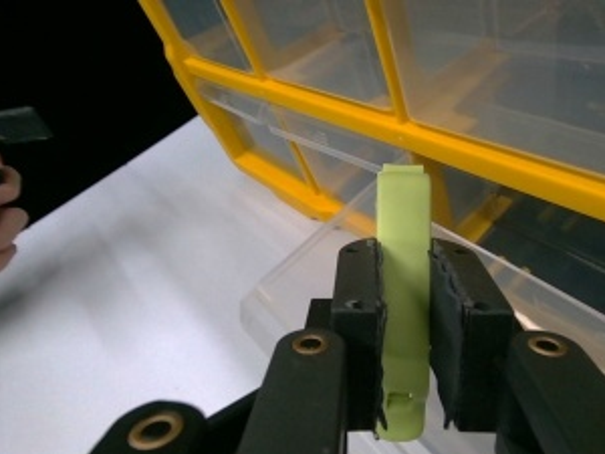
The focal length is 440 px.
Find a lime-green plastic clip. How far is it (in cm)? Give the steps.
Position in the image: (402, 180)
Opposite edges: (404, 166), (404, 440)
Size in pixels = 440 − 166 = 274 px
Physical size ≈ 5.8 cm
Distance = focal length × physical size ÷ size in pixels = 440 × 5.8 ÷ 274 = 9.3 cm
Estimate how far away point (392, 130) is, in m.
0.195
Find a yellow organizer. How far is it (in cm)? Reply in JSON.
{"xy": [599, 105], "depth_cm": 11.9}
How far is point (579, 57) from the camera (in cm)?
11.4
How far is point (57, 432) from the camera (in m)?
0.294
